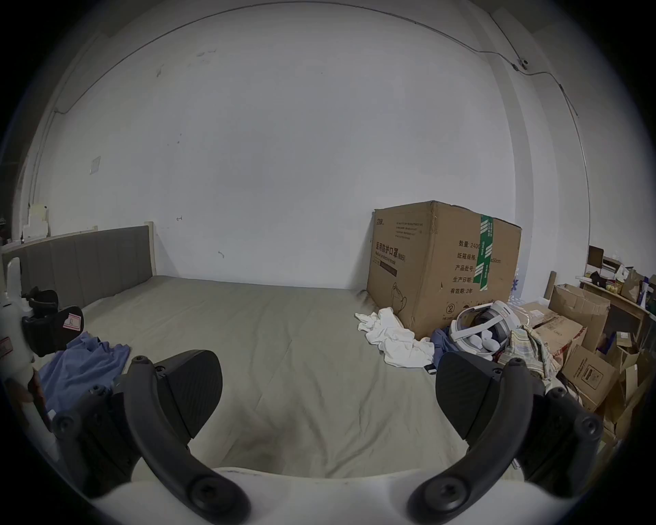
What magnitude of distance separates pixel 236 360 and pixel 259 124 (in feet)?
4.045

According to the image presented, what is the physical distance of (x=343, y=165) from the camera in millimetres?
1048

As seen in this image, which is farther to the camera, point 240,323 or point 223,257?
point 223,257

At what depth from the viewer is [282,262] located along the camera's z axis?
1.140 meters

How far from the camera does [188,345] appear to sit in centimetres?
46.8

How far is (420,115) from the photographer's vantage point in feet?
3.249

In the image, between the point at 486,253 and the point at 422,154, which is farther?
the point at 422,154

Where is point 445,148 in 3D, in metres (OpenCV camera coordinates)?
(0.832, -0.811, 1.052)

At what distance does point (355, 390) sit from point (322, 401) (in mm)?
86

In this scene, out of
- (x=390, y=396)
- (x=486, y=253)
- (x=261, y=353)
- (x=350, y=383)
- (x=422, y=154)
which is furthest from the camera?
(x=422, y=154)

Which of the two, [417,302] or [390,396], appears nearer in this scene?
[390,396]

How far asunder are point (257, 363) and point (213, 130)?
1.337 meters

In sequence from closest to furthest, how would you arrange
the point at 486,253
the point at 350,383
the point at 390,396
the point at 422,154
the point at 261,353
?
the point at 390,396 < the point at 350,383 < the point at 261,353 < the point at 486,253 < the point at 422,154

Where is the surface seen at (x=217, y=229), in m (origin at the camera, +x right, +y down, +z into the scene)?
(-0.679, -0.205, 1.064)

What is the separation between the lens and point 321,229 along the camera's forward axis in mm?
1120

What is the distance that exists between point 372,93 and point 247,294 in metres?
1.470

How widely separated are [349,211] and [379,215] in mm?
178

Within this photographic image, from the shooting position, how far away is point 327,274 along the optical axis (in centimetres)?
117.9

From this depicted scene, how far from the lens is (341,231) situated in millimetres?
1133

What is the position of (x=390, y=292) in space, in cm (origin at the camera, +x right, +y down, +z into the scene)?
(27.4, 12.9, 81.4)

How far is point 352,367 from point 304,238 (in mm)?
796

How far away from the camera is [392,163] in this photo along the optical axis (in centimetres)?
106.3

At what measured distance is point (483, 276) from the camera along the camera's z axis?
57.7cm
